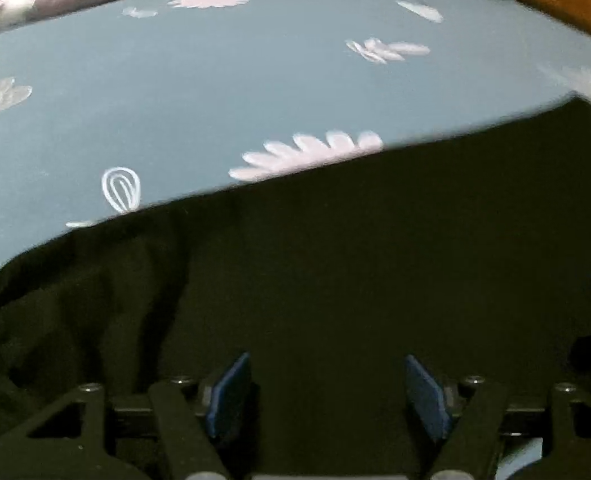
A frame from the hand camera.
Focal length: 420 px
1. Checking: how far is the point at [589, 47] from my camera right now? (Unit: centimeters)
roughly 72 cm
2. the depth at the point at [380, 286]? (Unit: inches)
roughly 8 in
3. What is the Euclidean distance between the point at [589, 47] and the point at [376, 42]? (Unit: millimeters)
roughly 618 mm
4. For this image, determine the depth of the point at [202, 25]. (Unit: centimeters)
roughly 57 cm
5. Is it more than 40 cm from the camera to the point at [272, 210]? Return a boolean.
false
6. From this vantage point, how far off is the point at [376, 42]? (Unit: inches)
roughly 21 in
